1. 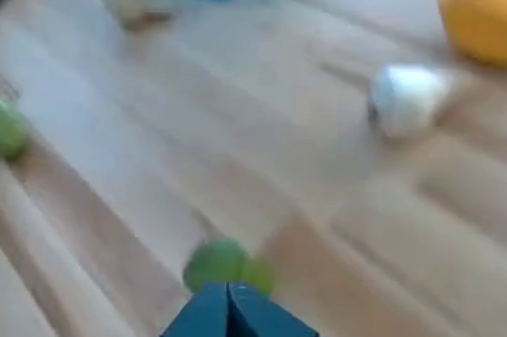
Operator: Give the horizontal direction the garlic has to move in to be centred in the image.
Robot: left
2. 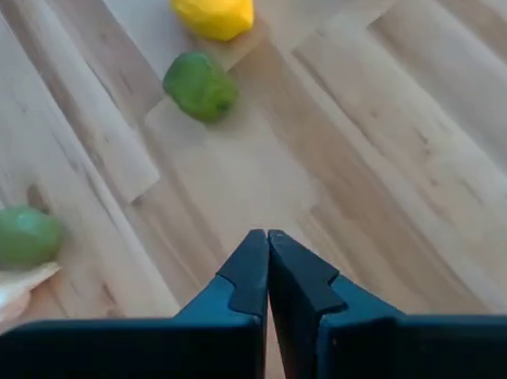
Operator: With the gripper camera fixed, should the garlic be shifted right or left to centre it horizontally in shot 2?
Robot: right
